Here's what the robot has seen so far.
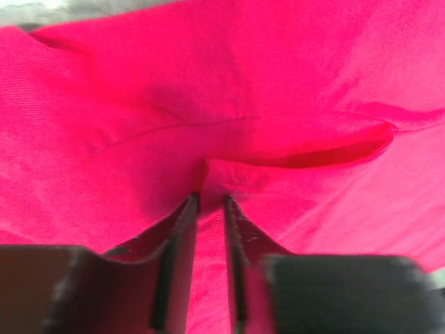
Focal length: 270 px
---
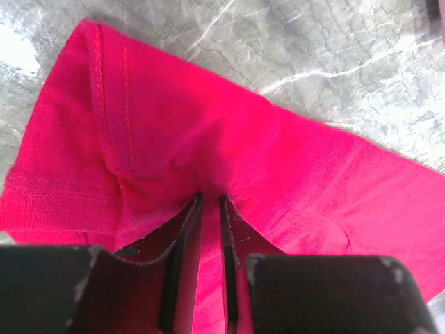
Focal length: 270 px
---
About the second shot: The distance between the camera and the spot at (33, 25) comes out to 0.085 m.
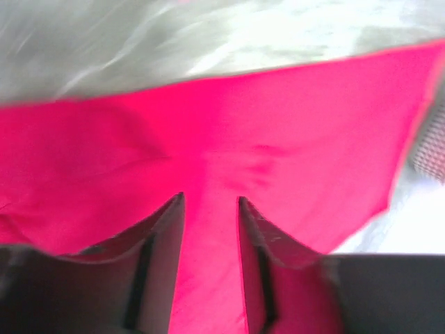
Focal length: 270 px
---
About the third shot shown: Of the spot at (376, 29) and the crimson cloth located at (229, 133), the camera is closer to the crimson cloth located at (229, 133).
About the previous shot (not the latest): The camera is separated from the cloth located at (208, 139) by 0.129 m.
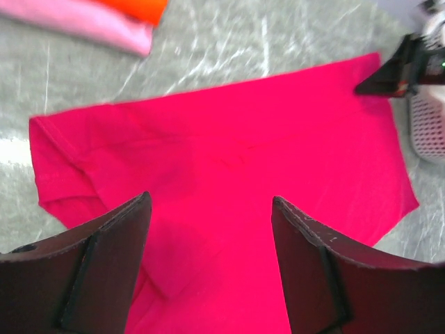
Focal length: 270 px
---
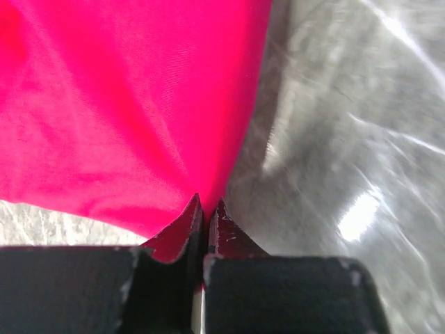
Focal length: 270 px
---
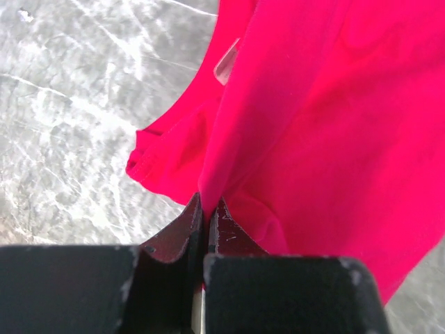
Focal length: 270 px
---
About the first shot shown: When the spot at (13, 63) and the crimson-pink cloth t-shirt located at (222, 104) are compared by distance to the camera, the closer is the spot at (13, 63).
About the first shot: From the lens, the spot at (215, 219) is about 0.165 m away.
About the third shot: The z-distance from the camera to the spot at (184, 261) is 0.271 m.
